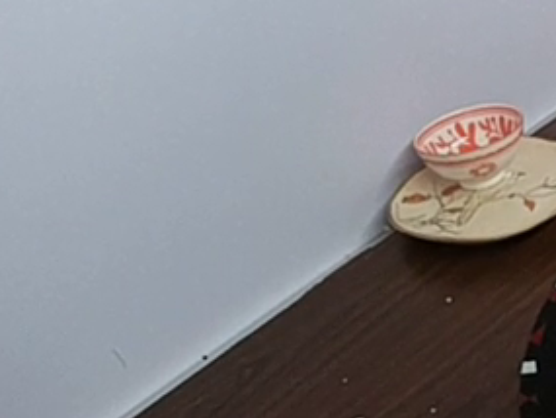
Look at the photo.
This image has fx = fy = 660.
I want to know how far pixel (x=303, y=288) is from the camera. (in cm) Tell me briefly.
Around 62.9 centimetres.
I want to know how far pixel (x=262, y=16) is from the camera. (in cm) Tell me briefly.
Around 58.0 centimetres.
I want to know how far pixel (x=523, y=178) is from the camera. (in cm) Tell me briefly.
Around 62.6 centimetres.
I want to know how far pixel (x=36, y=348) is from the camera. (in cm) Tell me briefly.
Around 53.2 centimetres.
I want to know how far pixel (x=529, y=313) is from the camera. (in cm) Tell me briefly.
Around 46.6 centimetres.
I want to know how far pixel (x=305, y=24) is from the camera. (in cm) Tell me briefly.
Around 60.2 centimetres.
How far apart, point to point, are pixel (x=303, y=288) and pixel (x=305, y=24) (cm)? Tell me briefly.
Around 25.0 centimetres.
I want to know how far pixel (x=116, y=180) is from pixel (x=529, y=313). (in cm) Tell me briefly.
About 35.1 centimetres, straight-line.
